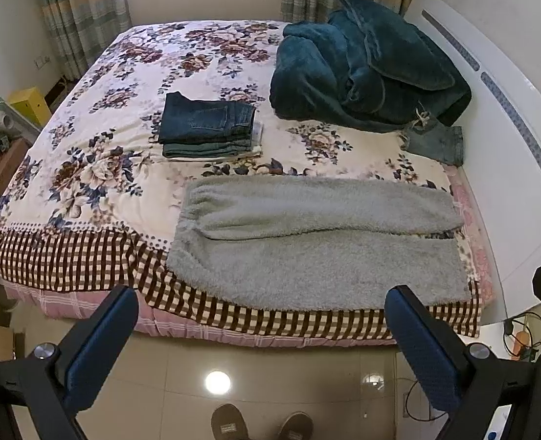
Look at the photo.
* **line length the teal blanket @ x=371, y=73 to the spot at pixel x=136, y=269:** 1053 mm
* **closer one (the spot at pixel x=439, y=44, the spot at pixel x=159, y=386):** the spot at pixel x=159, y=386
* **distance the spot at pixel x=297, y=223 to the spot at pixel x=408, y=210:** 391 mm
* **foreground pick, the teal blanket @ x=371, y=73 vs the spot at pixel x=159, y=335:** the spot at pixel x=159, y=335
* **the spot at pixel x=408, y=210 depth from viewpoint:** 926 mm
